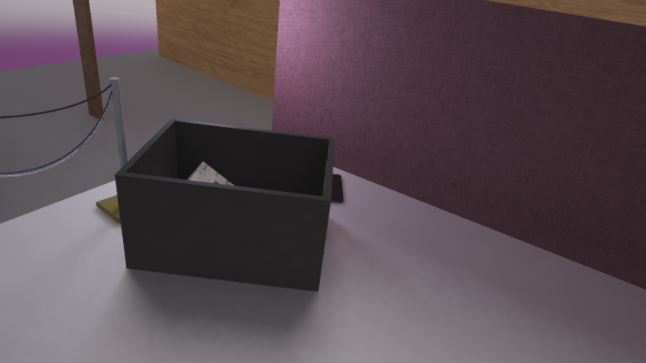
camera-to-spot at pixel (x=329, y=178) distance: 35.4 in
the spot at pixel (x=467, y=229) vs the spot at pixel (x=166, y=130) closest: The spot at pixel (x=166, y=130)
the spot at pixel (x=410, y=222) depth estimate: 47.3 in
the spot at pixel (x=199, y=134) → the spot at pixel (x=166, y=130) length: 3.4 in
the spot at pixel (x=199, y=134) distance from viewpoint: 42.7 in
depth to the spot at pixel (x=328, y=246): 41.9 in
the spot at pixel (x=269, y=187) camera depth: 45.1 in
